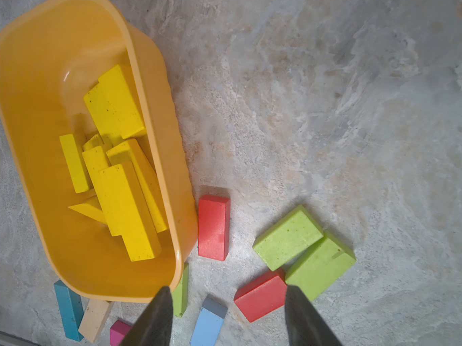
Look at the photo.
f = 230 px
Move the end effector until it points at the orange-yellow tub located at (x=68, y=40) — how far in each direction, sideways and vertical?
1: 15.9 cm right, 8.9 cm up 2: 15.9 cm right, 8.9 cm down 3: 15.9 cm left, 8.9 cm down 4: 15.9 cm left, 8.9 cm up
4
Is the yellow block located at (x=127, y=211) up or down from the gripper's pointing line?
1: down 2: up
1
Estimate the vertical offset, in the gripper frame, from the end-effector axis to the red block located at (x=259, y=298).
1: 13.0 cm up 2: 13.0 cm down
2
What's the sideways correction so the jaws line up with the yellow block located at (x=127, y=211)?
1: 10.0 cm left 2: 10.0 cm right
1
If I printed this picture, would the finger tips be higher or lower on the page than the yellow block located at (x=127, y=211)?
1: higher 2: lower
2
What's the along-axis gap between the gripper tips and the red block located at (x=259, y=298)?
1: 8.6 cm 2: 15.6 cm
1
